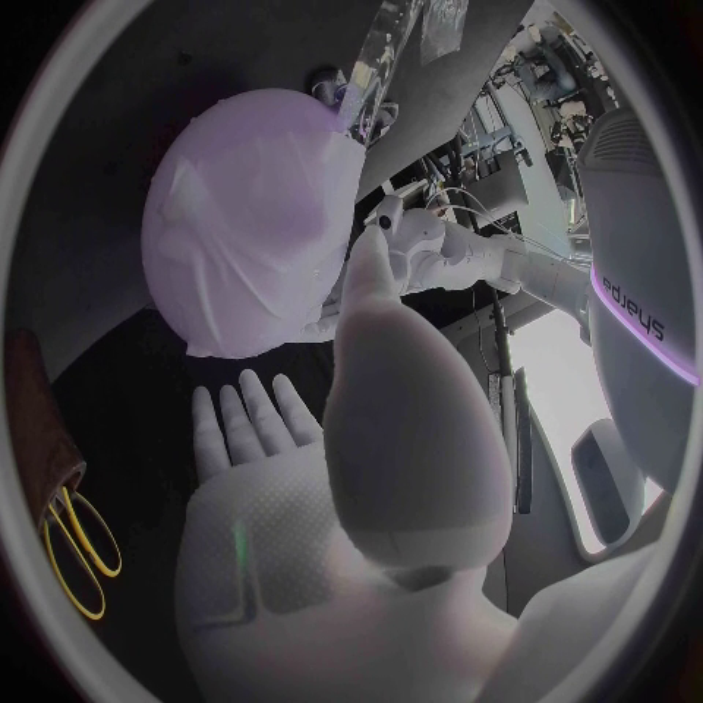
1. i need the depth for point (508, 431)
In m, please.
Approximately 0.427m.
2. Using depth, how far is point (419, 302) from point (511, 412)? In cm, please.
Approximately 189.2cm.
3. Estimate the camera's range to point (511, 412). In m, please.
Approximately 0.440m.
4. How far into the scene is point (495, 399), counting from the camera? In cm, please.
Approximately 49.8cm.
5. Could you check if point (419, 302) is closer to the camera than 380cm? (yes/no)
Yes.
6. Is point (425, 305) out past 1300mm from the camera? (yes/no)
Yes.
